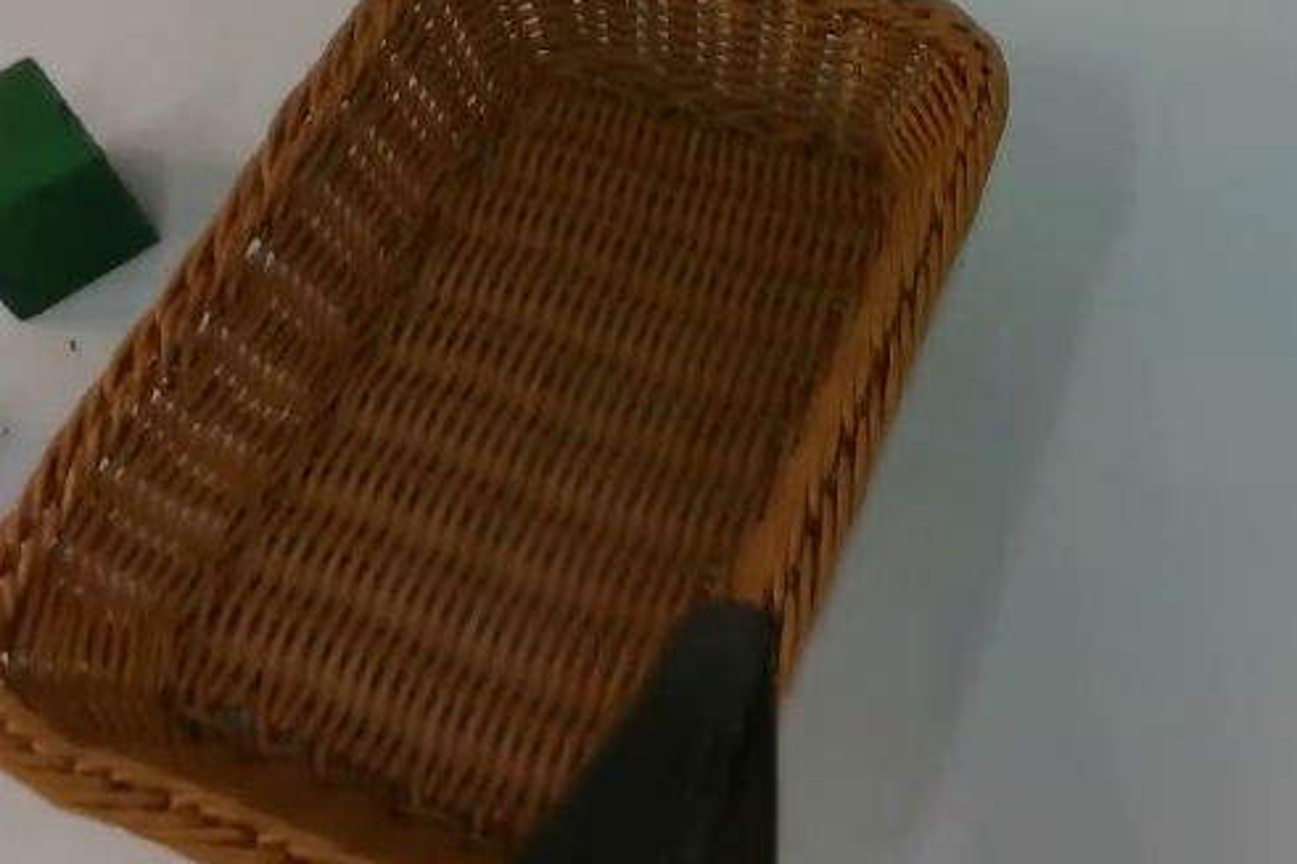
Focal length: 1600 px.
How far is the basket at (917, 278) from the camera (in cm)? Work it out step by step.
True size ≈ 19.7 cm
Opposite edges: (157, 298), (855, 519)
Size in pixels = √((855 − 157)² + (519 − 298)²) = 732 px
Depth = focal length × true size ÷ size in pixels = 1600 × 19.7 ÷ 732 = 43.1 cm
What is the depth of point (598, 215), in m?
0.513
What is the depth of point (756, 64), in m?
0.519
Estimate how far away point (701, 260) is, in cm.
50.4
